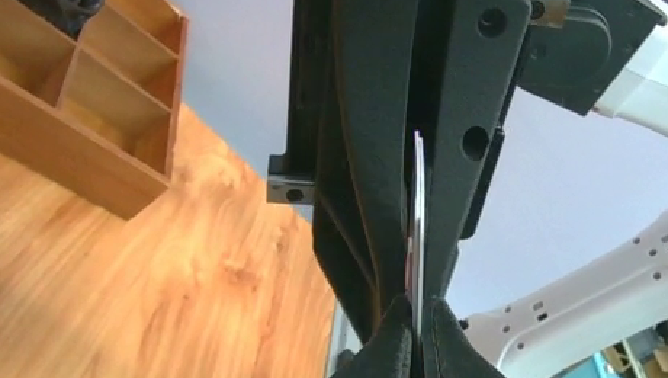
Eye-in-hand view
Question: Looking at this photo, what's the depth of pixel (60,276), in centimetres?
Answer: I'd estimate 42.4 centimetres.

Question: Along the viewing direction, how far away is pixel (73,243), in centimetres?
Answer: About 45.0 centimetres.

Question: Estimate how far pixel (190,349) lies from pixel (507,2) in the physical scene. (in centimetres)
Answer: Around 38.2 centimetres.

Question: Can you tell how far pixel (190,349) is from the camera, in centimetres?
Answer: Pixel (190,349) sits about 47.2 centimetres away.

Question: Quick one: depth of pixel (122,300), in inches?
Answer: Pixel (122,300) sits about 17.8 inches away.

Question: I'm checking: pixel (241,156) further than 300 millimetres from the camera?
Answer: yes

